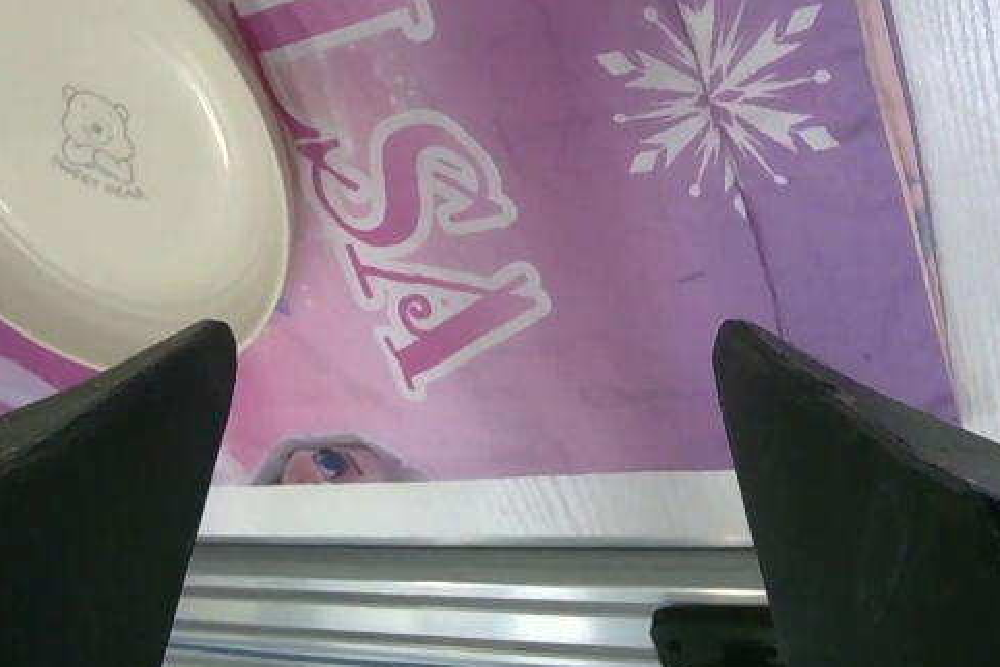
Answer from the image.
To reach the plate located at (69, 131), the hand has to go left.
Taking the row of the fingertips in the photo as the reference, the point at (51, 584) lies below it.
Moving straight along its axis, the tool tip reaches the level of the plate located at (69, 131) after 15.6 centimeters.
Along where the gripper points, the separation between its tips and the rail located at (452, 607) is 3.1 centimeters.
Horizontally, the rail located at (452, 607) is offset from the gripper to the left.
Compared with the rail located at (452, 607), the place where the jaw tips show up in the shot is higher.
